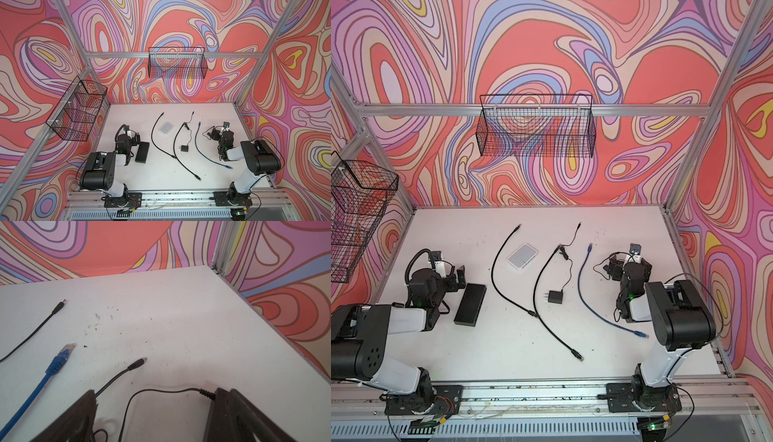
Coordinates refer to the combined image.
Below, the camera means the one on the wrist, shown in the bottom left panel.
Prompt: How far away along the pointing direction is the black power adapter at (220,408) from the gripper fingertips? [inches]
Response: 0.8 in

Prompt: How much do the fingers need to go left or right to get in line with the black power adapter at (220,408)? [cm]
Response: Right by 6.0 cm

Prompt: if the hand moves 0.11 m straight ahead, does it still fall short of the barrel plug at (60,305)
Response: Yes

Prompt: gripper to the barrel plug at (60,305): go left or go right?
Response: Left

